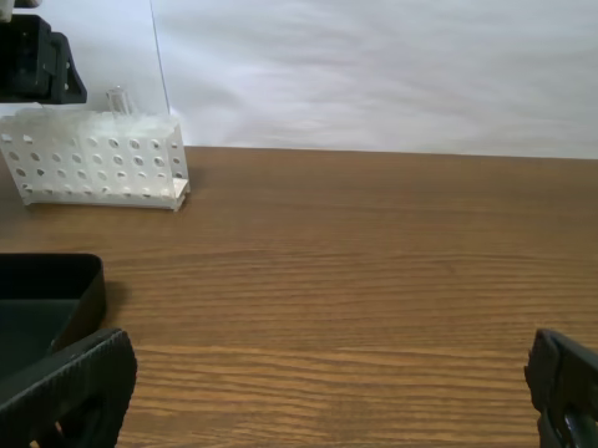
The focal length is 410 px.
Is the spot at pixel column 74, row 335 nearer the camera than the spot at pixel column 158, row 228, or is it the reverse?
The spot at pixel column 74, row 335.

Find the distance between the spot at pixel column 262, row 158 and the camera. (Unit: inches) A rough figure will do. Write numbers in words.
Twenty-four inches.

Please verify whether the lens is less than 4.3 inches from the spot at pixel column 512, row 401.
No.

